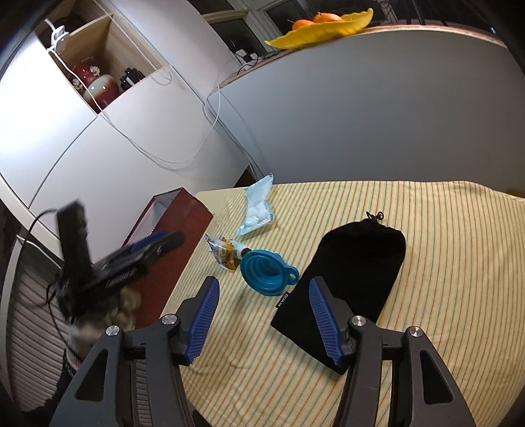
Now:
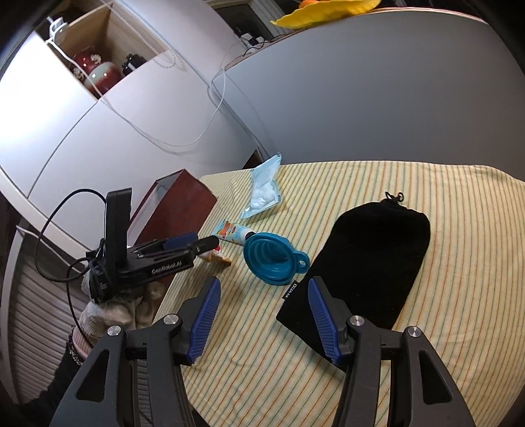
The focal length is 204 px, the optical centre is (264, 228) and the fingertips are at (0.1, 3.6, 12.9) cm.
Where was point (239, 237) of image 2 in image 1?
[235, 252]
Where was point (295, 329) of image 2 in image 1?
[288, 333]
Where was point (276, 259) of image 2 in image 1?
[269, 273]
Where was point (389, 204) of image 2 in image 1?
[369, 223]
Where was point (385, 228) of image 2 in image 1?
[365, 244]
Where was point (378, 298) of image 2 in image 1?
[358, 305]
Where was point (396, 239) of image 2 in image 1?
[374, 254]
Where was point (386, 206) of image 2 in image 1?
[366, 225]
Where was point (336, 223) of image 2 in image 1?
[323, 240]
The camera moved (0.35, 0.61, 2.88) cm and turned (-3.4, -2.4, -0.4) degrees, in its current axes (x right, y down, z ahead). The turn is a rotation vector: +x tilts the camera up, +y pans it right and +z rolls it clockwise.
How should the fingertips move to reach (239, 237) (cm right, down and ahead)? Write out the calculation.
In image 1: (235, 252)
Lens distortion: small
Without the rotation = (235, 252) rotated by (3.4, 2.4, 0.4) degrees = (244, 240)
Shift in x = 244 - 239 = 5 px, too small to triangulate
Depth ≈ 27.9 cm
Right of the camera = (x - centre x) * depth / focal length = (239 - 264) * 27.9 / 204 = -3.4 cm
Down from the camera = (y - centre y) * depth / focal length = (237 - 228) * 27.9 / 204 = 1.2 cm
From the fingertips = (right, down, depth) - fingertips = (-3.4, 1.2, 27.9) - (0.1, 3.6, 12.9) = (-3.5, -2.4, 15.0) cm
Between the fingers? no
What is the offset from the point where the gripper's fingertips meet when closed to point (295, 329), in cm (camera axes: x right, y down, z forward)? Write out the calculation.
In image 1: (288, 333)
Lens distortion: too large to triangulate
Depth ≈ 17.5 cm
Right of the camera ≈ 2.9 cm
Down from the camera ≈ 9.5 cm
From the fingertips = (right, down, depth) - fingertips = (2.9, 9.5, 17.5) - (0.1, 3.6, 12.9) = (2.8, 5.9, 4.6) cm
Between the fingers? no
